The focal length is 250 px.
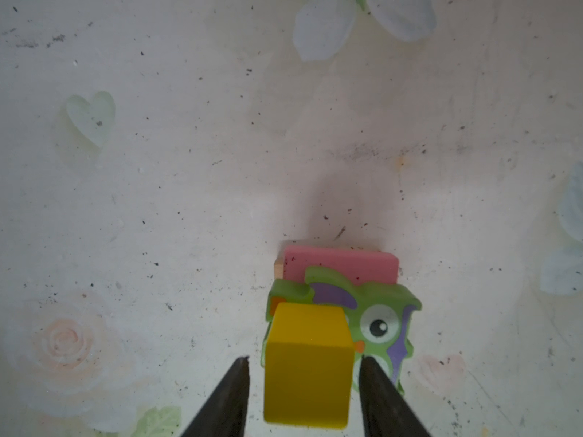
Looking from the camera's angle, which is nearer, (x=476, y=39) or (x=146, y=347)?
(x=476, y=39)

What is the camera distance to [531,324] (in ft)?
0.531

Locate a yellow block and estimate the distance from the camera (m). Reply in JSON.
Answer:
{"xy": [308, 363], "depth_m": 0.079}

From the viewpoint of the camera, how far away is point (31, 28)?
173 millimetres

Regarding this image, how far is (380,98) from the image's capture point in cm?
15.8

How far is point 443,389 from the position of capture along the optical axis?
0.171 meters

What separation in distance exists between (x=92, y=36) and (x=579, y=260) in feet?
1.155

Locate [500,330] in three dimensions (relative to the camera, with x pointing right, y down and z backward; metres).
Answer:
(0.151, 0.076, -0.164)

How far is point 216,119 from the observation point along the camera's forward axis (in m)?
0.168

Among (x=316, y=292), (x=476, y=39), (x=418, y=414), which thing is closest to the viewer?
(x=316, y=292)

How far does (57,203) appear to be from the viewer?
18.2cm

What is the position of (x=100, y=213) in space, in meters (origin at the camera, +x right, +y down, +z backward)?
(-0.134, -0.002, -0.180)

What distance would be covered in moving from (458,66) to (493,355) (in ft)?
0.616

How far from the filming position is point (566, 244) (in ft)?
0.511

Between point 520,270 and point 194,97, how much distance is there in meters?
0.247

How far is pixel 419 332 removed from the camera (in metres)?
0.169

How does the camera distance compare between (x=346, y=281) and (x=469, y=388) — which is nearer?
(x=346, y=281)

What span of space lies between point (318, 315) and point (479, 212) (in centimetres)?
13.7
